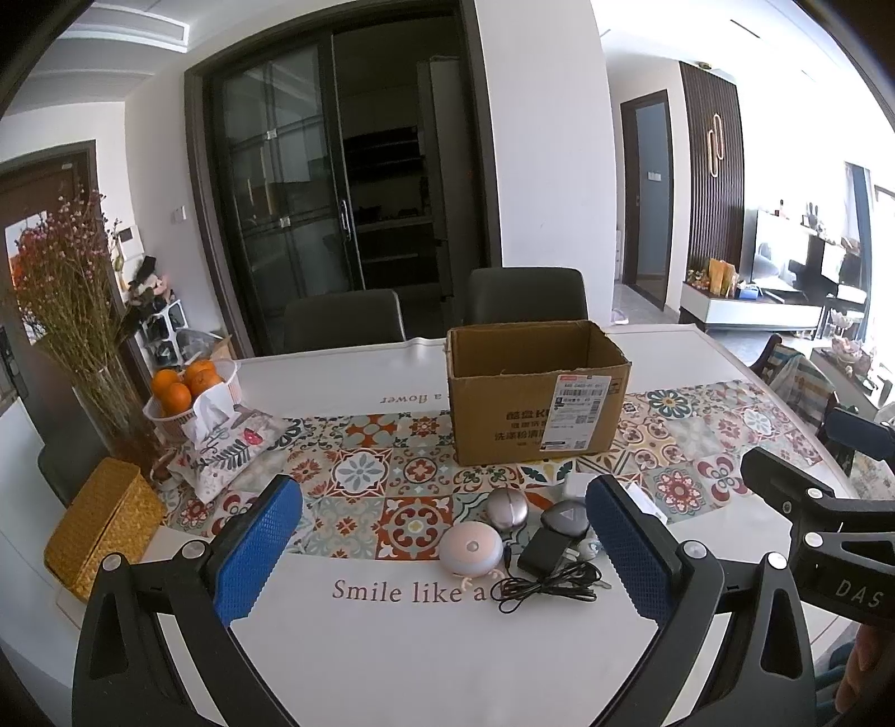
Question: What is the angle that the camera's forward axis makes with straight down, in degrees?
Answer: 60 degrees.

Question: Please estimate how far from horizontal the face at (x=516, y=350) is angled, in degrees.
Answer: 90 degrees.

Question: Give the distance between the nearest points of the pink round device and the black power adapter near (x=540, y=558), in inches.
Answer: 0.8 inches.

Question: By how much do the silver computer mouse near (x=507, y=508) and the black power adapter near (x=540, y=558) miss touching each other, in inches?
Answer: 1.1 inches.

